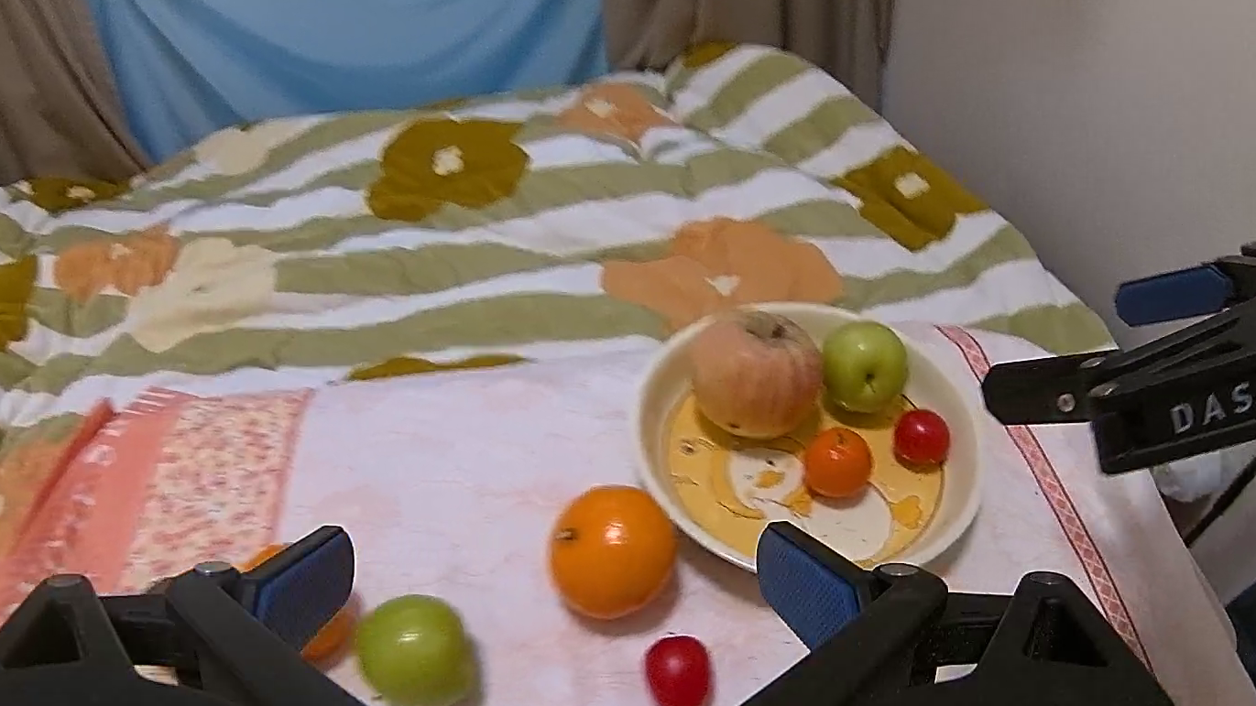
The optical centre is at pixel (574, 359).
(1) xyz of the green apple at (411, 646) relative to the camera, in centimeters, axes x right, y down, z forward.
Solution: (-5.9, 10.9, 26.2)
